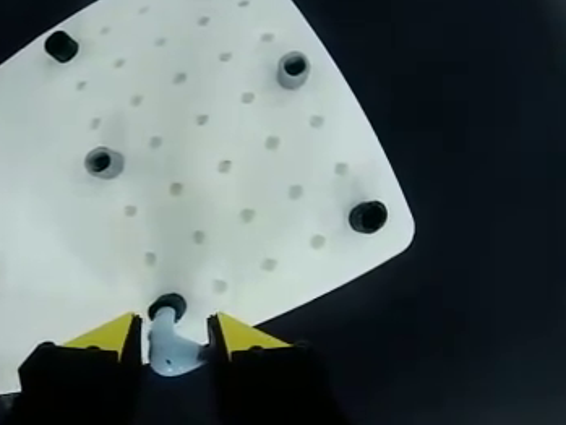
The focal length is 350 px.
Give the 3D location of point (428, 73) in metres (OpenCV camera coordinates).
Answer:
(0.072, -0.061, 0.142)

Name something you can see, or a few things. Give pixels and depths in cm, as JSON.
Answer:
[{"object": "black peg", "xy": [177, 300], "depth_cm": 11.7}, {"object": "small pale blue earbud", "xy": [169, 344], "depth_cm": 9.3}, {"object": "white board", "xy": [179, 140], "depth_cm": 12.4}]

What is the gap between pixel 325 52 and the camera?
0.13m

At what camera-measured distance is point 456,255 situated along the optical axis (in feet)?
0.47

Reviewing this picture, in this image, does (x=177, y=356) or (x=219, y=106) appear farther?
(x=219, y=106)

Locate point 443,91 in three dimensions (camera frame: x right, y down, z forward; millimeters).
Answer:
(79, -53, 142)

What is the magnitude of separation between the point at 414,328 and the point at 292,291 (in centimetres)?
6.1

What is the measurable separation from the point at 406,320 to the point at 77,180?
0.495ft

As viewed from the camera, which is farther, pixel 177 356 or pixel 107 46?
pixel 107 46

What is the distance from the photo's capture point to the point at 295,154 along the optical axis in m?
0.13

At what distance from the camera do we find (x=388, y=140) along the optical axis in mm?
138

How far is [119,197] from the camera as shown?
0.397 feet

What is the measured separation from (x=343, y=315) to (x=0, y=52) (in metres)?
0.21

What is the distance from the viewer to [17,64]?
0.12m

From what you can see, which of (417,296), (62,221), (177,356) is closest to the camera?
(177,356)

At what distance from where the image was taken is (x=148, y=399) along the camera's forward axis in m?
0.13

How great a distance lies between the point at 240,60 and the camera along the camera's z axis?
0.13 metres

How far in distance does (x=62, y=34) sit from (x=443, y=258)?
0.19m
